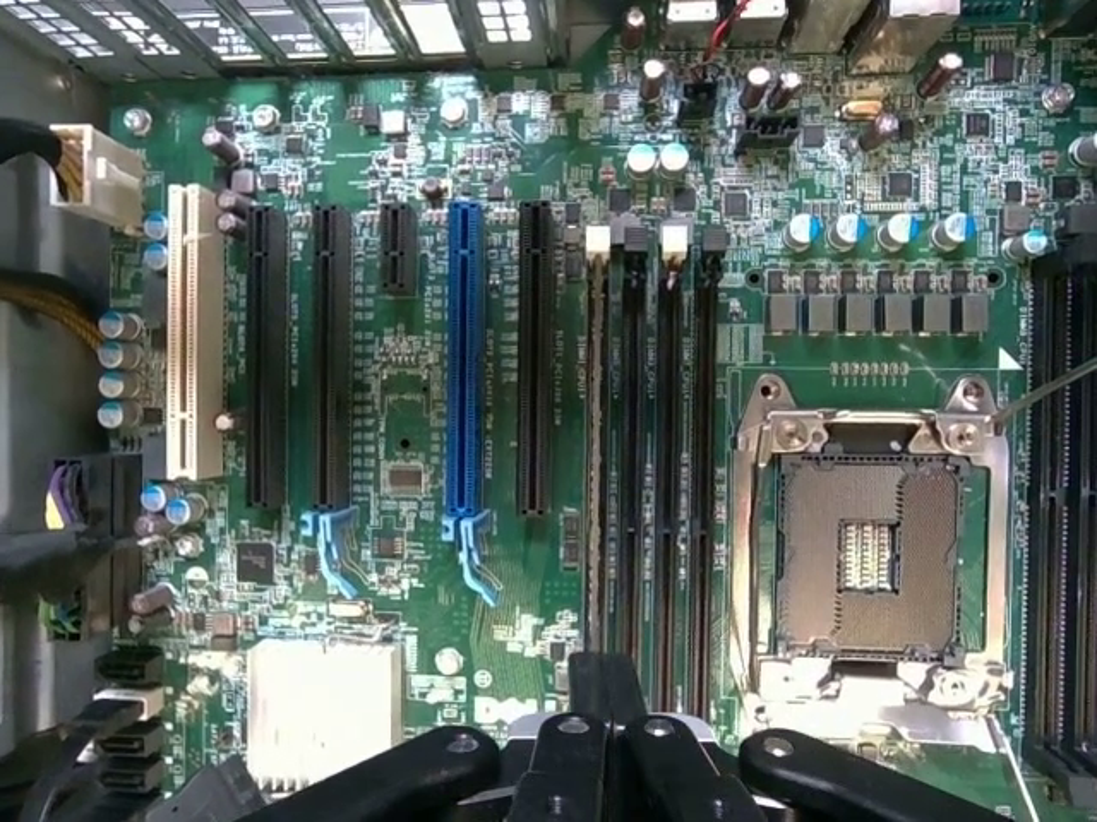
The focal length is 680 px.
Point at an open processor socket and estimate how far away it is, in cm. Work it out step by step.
Location: (866, 555)
Endpoints: (870, 739), (873, 412)
Apparent size = sqrt((873 - 870)^2 + (739 - 412)^2) = 327 px
Real size: about 9.2 cm
Distance = focal length * real size / apparent size = 680 * 9.2 / 327 = 19.1 cm
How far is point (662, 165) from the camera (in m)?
0.19
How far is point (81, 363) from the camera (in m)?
0.21
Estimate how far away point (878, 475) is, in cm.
19.1
